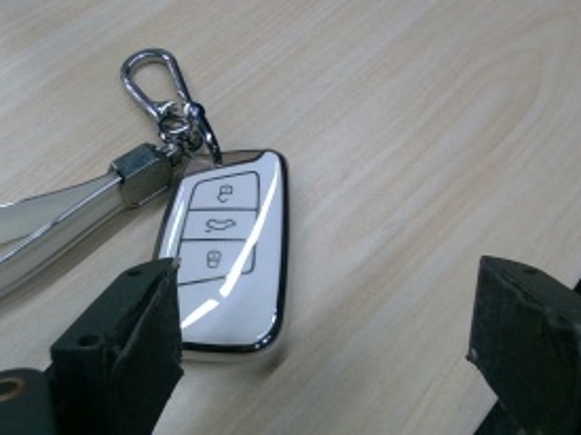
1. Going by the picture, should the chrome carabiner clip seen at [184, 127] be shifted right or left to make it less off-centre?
right
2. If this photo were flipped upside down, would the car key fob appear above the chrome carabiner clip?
yes
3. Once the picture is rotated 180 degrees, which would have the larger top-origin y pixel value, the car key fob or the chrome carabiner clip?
the chrome carabiner clip
